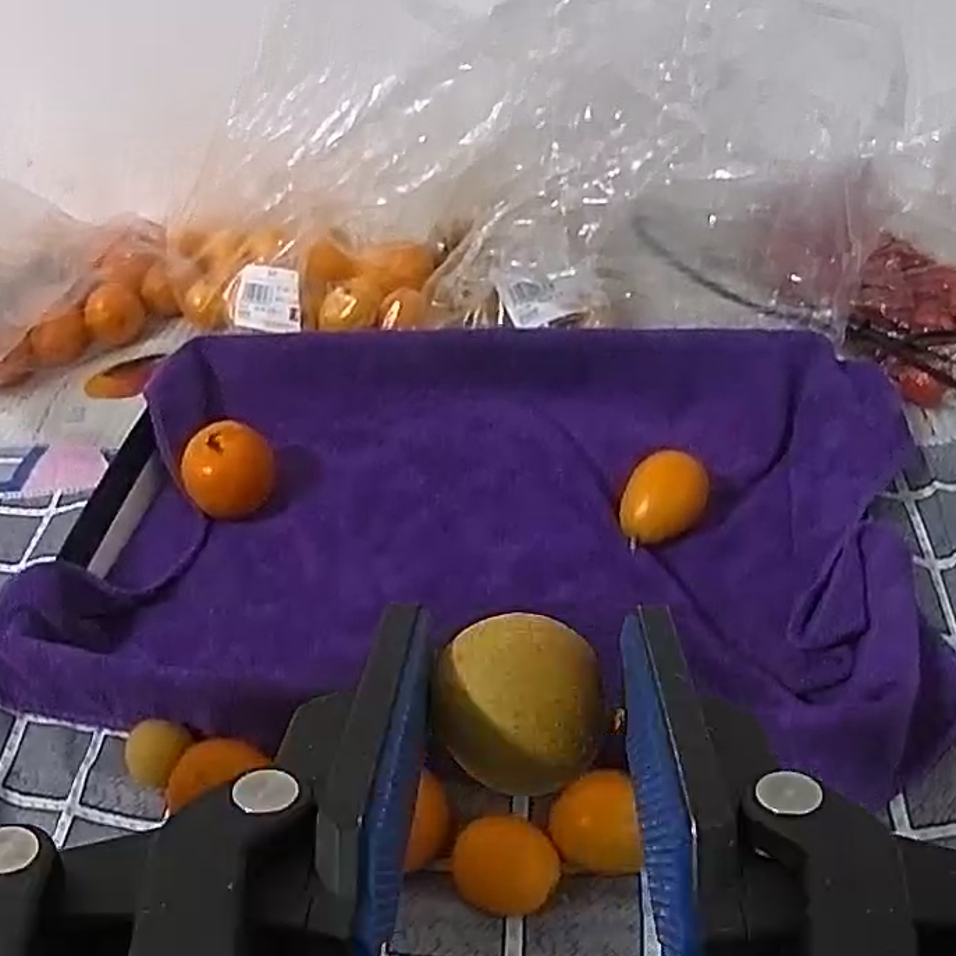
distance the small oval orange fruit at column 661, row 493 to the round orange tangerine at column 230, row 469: 18.2 centimetres
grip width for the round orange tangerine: 4.5 centimetres
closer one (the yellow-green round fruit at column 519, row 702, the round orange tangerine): the yellow-green round fruit
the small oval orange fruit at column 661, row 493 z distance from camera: 32.9 centimetres
